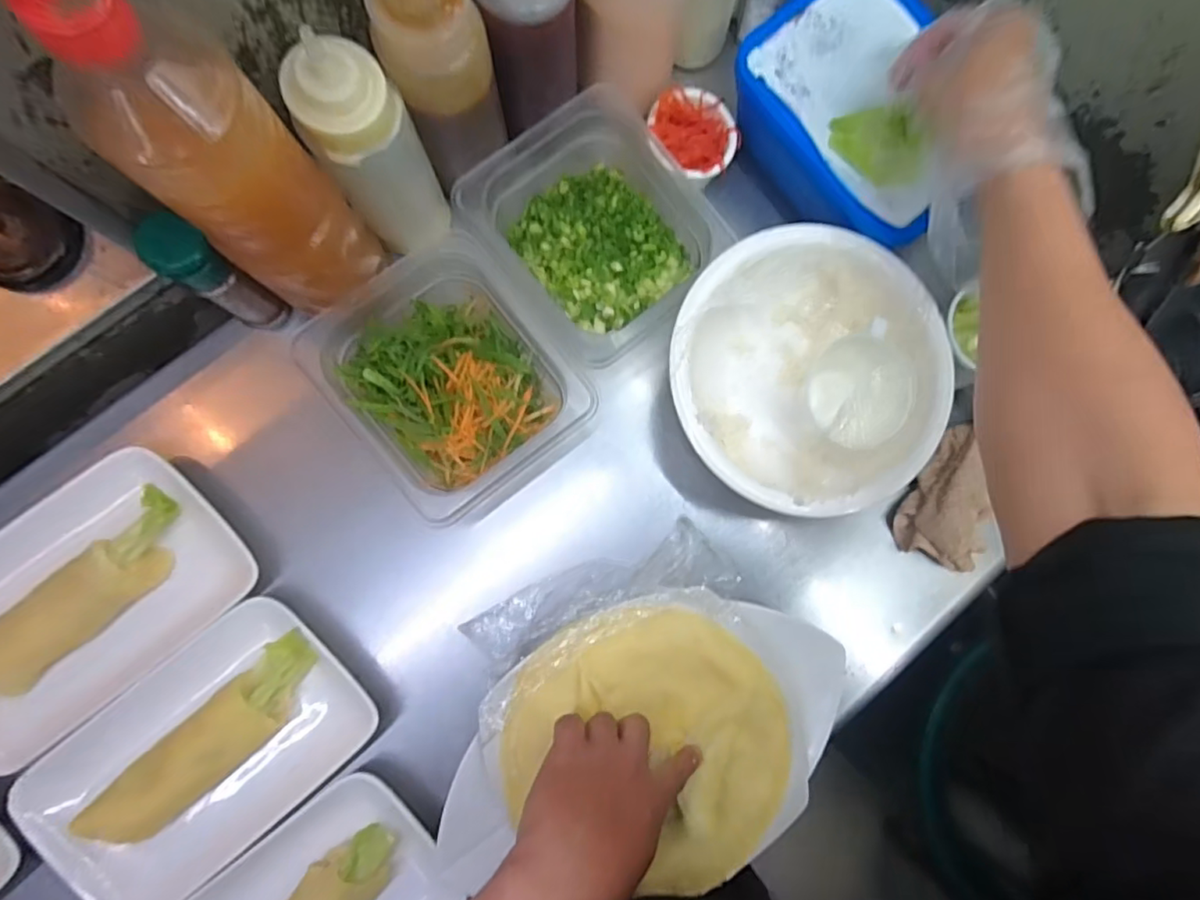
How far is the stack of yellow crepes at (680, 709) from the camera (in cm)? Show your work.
Edge pixels: (645, 605), (645, 895)
True size ≈ 21.7 cm
Apparent size = 895 - 605 = 290 px
Focal length ≈ 590 px
Distance = focal length × true size / apparent size = 590 × 21.7 / 290 = 44.1 cm
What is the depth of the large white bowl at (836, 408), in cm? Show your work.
Edge pixels: (810, 222), (810, 519)
True size ≈ 24.5 cm
Apparent size = 519 - 222 = 297 px
Distance = focal length × true size / apparent size = 590 × 24.5 / 297 = 48.7 cm
